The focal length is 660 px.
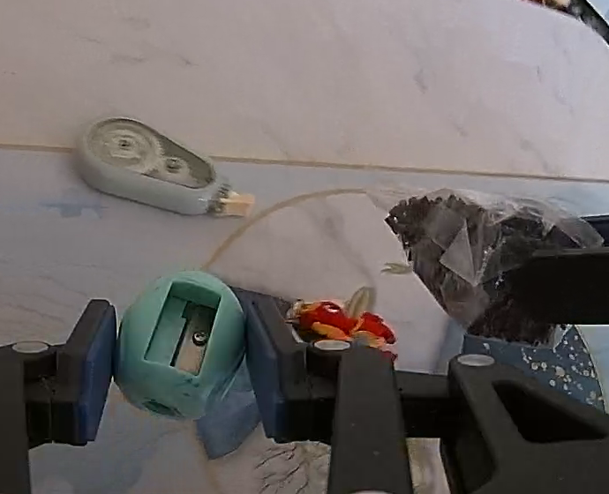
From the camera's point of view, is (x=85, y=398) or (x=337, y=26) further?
(x=337, y=26)

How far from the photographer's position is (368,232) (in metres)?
0.373

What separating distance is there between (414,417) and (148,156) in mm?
264

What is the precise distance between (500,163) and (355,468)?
41.8cm

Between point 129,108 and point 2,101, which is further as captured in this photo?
point 129,108

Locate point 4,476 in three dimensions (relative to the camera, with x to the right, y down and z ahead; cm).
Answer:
(-3.2, 2.7, 6.6)

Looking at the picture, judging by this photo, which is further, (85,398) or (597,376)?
(597,376)

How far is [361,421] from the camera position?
3.36 inches

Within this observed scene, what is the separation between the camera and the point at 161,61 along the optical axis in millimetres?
407

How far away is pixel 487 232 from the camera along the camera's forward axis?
174mm

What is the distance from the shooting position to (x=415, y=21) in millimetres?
553

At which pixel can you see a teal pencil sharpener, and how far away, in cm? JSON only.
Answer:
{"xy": [178, 343], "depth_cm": 14.4}

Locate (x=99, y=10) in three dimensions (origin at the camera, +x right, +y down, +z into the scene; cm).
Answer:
(-14.0, -16.4, 42.0)

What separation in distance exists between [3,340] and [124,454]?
0.071 meters

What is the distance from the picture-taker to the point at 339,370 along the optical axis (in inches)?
3.95

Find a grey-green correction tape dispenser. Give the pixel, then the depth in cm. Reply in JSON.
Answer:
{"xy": [152, 167], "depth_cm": 33.0}

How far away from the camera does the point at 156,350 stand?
14.2 centimetres

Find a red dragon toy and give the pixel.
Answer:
[342,325]

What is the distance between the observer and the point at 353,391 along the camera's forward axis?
9.4 cm

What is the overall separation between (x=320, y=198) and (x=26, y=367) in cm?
28.8
